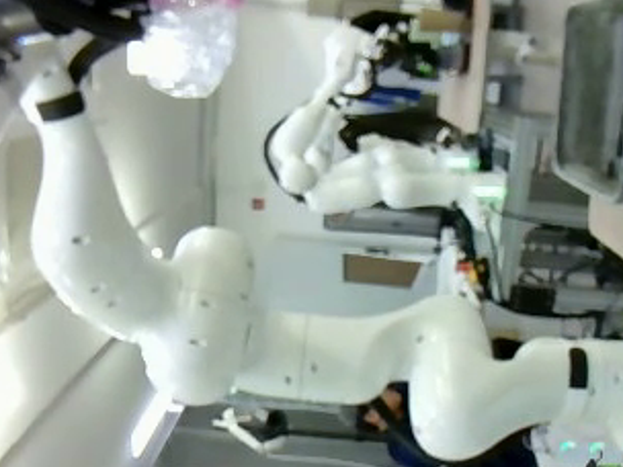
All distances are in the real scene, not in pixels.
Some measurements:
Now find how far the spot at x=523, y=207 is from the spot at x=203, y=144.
Around 434.7 cm

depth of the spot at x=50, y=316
Around 338.7 cm

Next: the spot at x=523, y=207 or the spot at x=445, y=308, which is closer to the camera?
The spot at x=445, y=308

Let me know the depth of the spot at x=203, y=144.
Around 623.8 cm

